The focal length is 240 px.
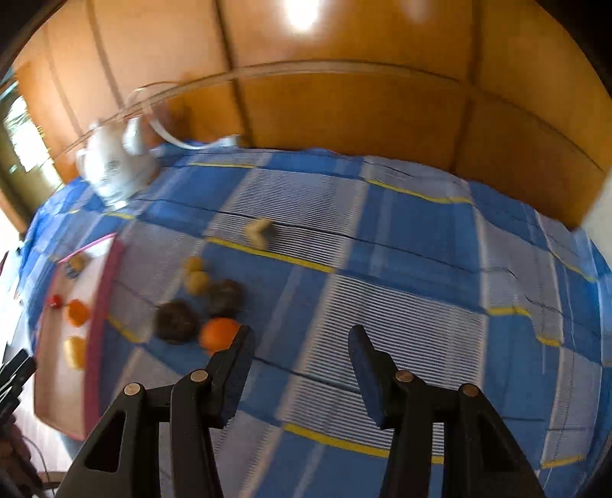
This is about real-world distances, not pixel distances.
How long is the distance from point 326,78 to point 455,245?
0.305 meters

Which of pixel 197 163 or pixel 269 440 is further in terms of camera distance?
pixel 197 163

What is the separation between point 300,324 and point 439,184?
28.9cm

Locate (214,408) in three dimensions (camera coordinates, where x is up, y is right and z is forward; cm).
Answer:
(-4.4, -2.7, 6.1)

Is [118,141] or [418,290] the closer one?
[418,290]

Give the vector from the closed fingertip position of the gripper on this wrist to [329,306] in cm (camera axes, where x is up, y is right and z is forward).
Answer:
(-0.1, 2.6, 9.2)

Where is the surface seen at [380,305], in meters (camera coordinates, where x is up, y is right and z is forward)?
(-0.037, 0.076, 0.215)

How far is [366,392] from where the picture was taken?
0.078m

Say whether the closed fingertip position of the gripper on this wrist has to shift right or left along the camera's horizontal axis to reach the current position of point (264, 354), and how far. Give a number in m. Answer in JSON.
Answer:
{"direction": "left", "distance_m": 0.035}

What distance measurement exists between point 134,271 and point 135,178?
0.734ft

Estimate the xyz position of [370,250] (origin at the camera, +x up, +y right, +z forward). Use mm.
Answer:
(19, 76, 250)

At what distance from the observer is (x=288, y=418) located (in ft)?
0.544

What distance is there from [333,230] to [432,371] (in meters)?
0.187

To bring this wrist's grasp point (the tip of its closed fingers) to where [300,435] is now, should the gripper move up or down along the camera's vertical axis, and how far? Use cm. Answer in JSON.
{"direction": "down", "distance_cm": 10.0}

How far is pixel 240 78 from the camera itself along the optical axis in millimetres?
307

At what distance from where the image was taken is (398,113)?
0.285 meters

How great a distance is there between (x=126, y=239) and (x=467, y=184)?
1.863ft

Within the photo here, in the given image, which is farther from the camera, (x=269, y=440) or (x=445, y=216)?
(x=445, y=216)

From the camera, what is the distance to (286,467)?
0.139m

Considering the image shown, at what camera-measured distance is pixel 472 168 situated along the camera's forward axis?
30.1 centimetres

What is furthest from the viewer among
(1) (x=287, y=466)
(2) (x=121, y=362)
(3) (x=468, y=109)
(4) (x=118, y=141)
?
(4) (x=118, y=141)

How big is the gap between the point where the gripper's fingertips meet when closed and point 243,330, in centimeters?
3.6

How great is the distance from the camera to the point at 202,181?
1.178 feet

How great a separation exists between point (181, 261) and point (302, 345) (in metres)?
0.184

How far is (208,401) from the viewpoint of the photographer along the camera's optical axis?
0.063 m

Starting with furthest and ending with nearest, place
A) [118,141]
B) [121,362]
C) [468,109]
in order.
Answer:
[118,141]
[468,109]
[121,362]

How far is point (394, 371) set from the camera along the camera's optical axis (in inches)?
3.08
